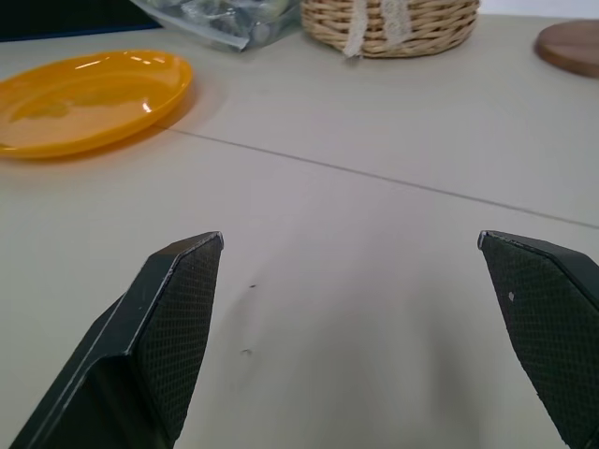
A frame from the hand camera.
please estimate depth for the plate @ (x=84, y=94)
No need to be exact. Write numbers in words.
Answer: thirty-six centimetres
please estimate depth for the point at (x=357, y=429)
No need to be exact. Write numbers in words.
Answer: twelve centimetres
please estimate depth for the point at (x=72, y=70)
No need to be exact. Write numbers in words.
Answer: thirty-nine centimetres
